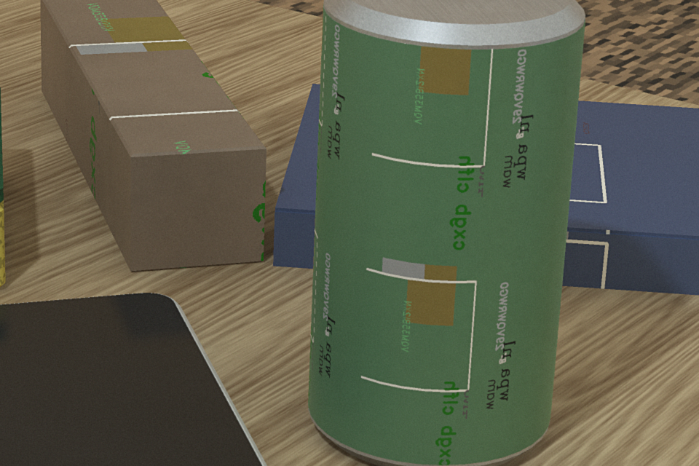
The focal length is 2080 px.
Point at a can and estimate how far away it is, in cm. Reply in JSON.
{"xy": [441, 225], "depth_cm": 51.2}
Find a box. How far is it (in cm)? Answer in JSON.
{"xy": [153, 135], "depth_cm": 65.7}
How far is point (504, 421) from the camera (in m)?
0.538
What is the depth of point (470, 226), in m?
0.512
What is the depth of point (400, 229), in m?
0.515
